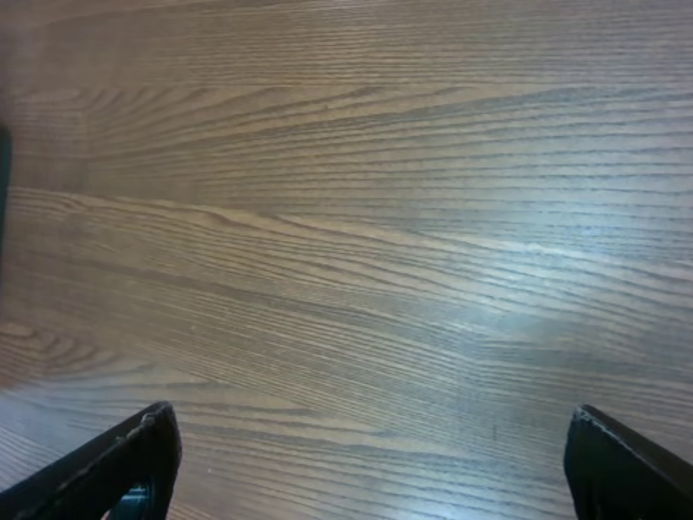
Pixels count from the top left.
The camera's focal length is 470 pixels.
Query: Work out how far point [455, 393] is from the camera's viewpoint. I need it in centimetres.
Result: 35.7 cm or so.
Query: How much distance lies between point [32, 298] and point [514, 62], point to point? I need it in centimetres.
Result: Looks like 57.4 cm.
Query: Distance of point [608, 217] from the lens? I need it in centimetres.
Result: That's 32.3 cm.
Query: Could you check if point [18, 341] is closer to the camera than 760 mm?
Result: yes
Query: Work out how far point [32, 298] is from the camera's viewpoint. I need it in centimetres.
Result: I'd say 56.2 cm.
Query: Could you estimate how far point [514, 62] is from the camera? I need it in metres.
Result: I'd say 0.357 m.
